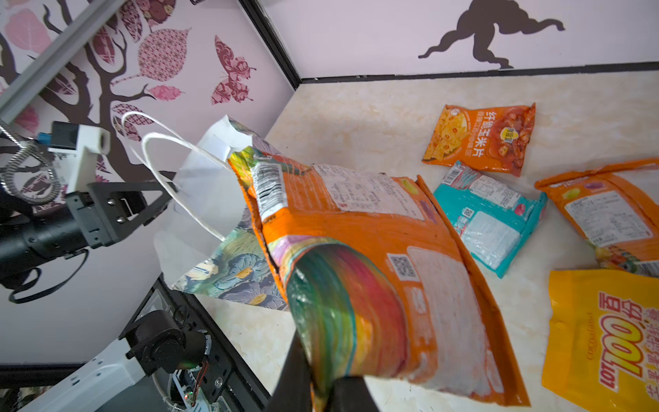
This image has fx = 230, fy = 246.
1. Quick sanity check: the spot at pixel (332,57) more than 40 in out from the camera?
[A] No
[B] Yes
A
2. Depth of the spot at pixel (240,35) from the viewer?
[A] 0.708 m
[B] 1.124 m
A
